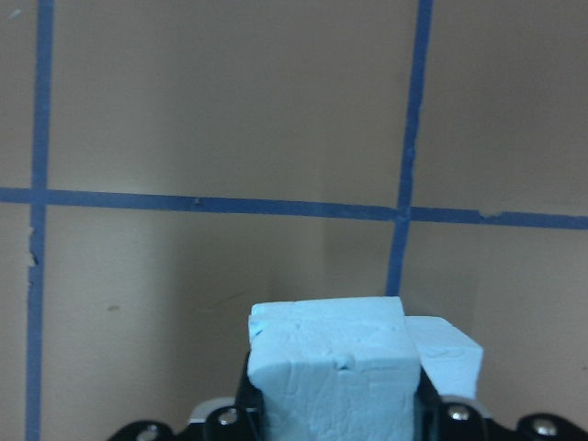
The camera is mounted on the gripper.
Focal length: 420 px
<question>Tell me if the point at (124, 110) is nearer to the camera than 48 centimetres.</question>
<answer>Yes</answer>
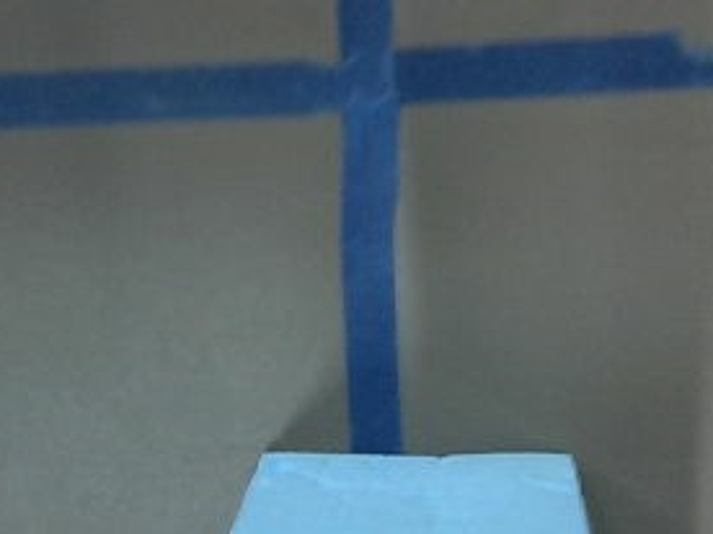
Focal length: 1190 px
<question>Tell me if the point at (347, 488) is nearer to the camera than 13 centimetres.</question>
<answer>No</answer>
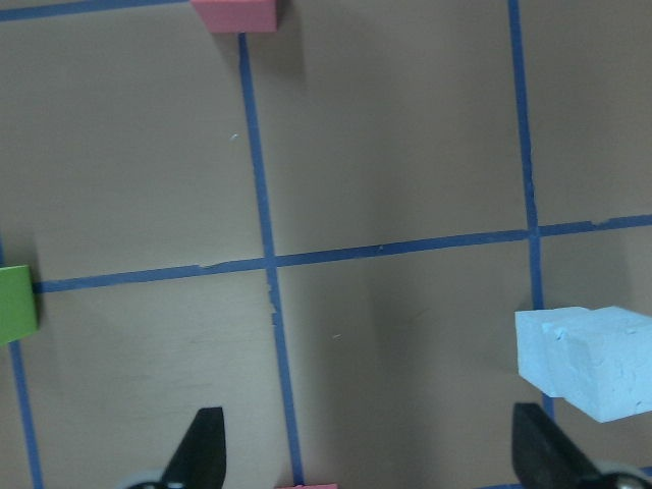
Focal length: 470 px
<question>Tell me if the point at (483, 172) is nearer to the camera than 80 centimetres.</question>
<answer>Yes</answer>
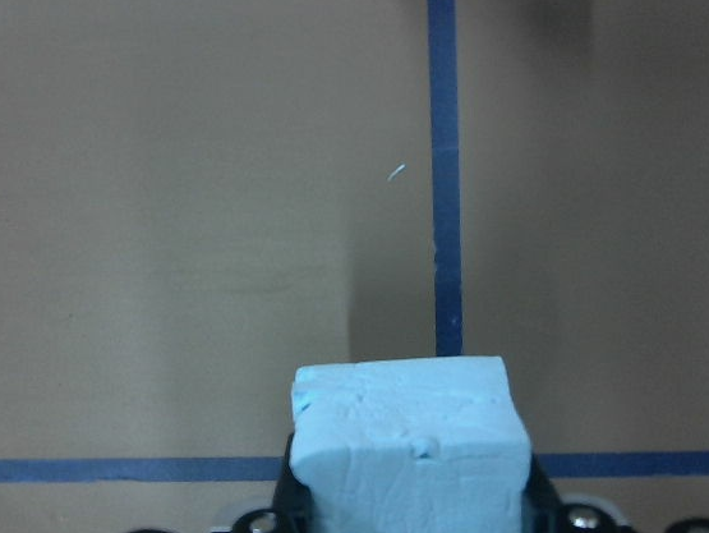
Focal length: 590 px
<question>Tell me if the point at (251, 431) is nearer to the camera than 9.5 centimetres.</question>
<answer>No</answer>
